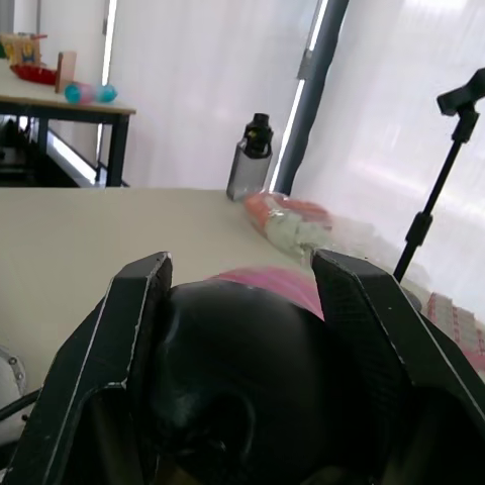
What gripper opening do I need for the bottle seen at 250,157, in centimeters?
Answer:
Something like 8.7 cm.
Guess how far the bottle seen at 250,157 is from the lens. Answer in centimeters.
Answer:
Somewhere near 91.7 cm.
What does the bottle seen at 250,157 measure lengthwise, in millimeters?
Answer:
Best guess, 205 mm.
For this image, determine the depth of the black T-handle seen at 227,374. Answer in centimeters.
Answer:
Looks like 6.3 cm.
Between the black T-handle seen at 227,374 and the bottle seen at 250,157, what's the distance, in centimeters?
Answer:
About 88.8 cm apart.
